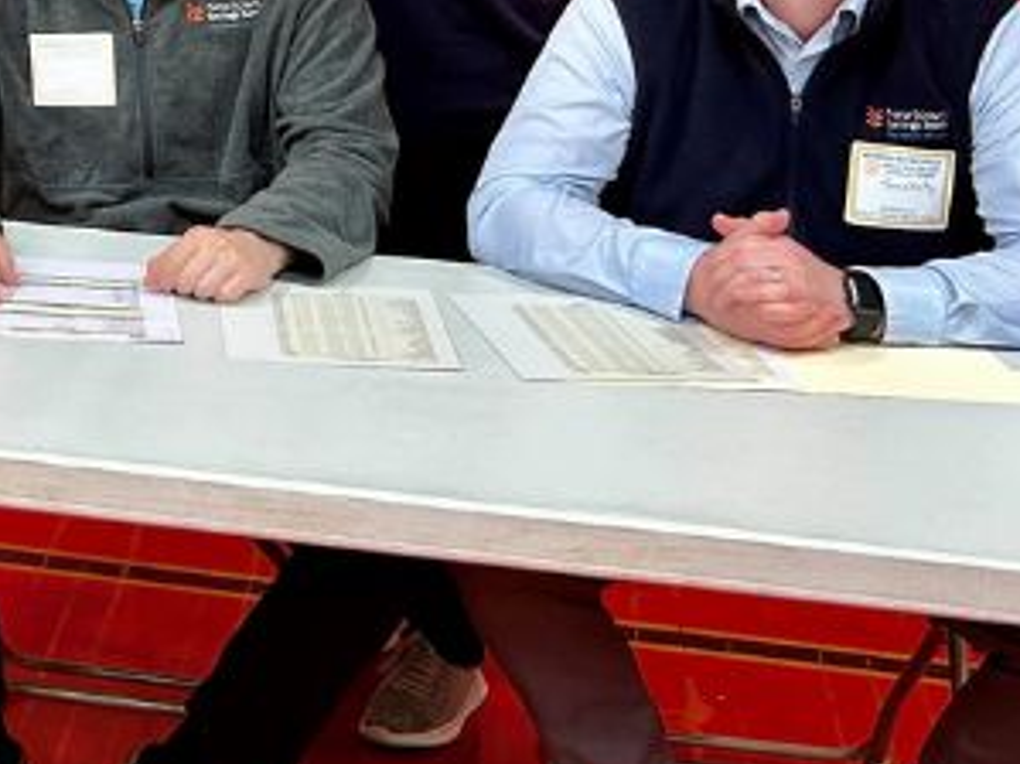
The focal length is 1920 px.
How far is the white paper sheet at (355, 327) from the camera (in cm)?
178.7
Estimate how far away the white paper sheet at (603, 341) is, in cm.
176.8
